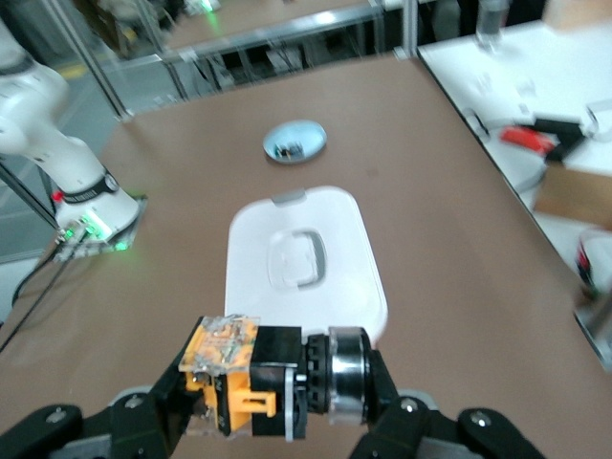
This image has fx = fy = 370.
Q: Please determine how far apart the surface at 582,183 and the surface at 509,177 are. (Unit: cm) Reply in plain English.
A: It's about 14.4 centimeters.
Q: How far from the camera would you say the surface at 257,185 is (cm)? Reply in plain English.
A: It's roughly 100.4 centimeters from the lens.
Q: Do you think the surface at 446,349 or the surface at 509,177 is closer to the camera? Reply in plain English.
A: The closer one is the surface at 446,349.
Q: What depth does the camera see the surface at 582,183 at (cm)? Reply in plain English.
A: Roughly 74.4 centimeters from the viewpoint.
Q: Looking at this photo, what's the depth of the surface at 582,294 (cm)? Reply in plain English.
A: It's roughly 62.7 centimeters from the lens.
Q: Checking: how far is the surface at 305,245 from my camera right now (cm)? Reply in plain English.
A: 61.7 centimeters or so.
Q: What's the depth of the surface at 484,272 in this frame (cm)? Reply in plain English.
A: I'd say 69.1 centimeters.
